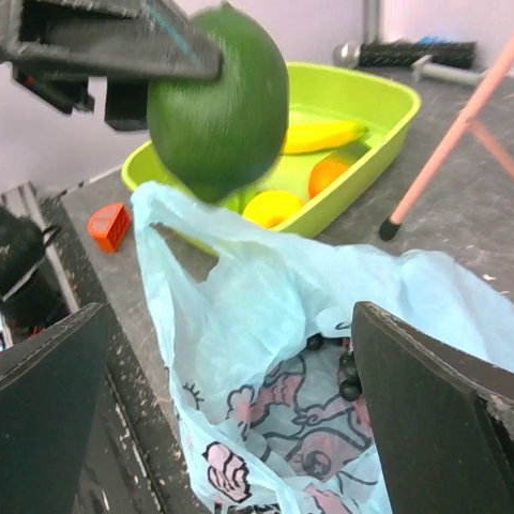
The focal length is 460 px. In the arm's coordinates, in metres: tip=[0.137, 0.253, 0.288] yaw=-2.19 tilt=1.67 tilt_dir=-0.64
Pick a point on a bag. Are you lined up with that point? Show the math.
Bag: at (275, 438)
Going straight down, the gripper lands at: (283, 482)
Offset right in the picture: about -0.014 m
Offset up in the picture: about 0.078 m
Picture right, in the arm's axes = (cos(yaw), sin(yaw)) = (cos(-2.19), sin(-2.19)) = (-0.580, -0.814)
Picture up, in the arm's axes = (-sin(yaw), cos(yaw)) = (0.814, -0.580)
Move = offset right * picture right + offset up * picture up = -0.014 * (-0.580, -0.814) + 0.078 * (0.814, -0.580) = (0.072, -0.034) m
Target = tip + move = (0.137, 0.253) + (0.072, -0.034) = (0.209, 0.219) m
Distance to move = sqrt(0.072^2 + (-0.034)^2) = 0.080 m
Lined up (within 0.02 m)? 0.080 >= 0.02, so no
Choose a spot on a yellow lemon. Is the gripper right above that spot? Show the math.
Yellow lemon: at (272, 206)
Going straight down, the gripper lands at: (283, 482)
Offset right in the picture: about 0.006 m (as if seen from straight overhead; perspective puts the point's pixel left of the landing spot)
Offset up in the picture: about 0.312 m
Picture right, in the arm's axes = (cos(yaw), sin(yaw)) = (cos(-2.19), sin(-2.19)) = (-0.580, -0.814)
Picture up, in the arm's axes = (-sin(yaw), cos(yaw)) = (0.814, -0.580)
Move = offset right * picture right + offset up * picture up = 0.006 * (-0.580, -0.814) + 0.312 * (0.814, -0.580) = (0.250, -0.186) m
Target = tip + move = (0.137, 0.253) + (0.250, -0.186) = (0.387, 0.067) m
Distance to move = sqrt(0.250^2 + (-0.186)^2) = 0.312 m
Lined up (within 0.02 m)? 0.312 >= 0.02, so no
